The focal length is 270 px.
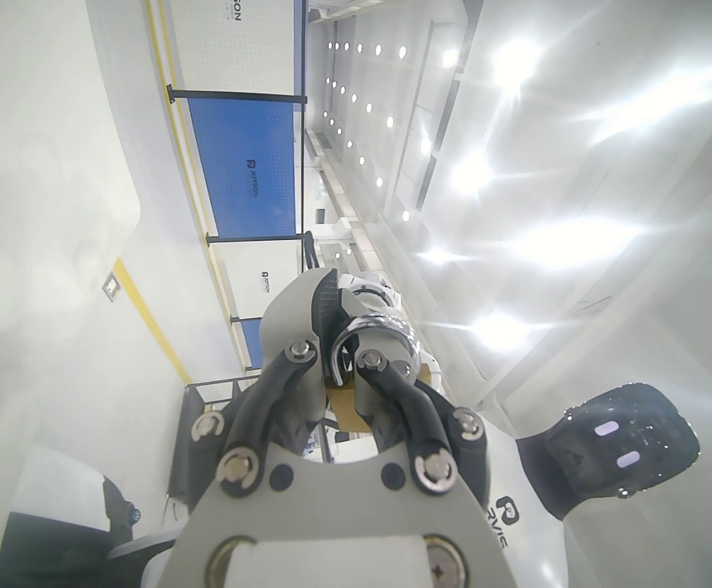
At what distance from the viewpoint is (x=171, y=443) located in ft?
5.892

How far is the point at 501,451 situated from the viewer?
0.435 m

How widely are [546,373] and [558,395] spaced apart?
0.273 m

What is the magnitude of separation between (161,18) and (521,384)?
211.01 inches

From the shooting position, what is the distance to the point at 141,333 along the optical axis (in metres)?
1.566

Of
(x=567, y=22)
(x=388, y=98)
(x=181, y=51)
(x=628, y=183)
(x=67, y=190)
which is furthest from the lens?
(x=388, y=98)

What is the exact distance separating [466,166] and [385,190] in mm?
2629

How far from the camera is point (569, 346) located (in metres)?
2.928

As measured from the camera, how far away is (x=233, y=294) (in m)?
3.928

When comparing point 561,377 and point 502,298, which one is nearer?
point 561,377

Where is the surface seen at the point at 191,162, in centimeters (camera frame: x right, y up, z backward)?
(-154.7, 130.7, -259.4)

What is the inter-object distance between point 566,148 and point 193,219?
4.223 m

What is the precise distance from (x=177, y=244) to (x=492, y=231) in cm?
410.7

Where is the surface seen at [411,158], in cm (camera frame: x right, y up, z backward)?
(143.2, 291.6, -571.1)

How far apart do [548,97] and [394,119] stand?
362.5cm

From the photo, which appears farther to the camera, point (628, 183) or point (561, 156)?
point (561, 156)

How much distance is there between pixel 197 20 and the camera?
6.211ft

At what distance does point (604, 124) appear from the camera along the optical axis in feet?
7.972

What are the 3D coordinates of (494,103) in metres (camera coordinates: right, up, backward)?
(2.127, 2.718, -3.654)

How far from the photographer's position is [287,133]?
2.613m

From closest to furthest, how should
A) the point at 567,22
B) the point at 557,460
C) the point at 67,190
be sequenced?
the point at 67,190 → the point at 557,460 → the point at 567,22

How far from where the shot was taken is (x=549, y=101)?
2.920 meters
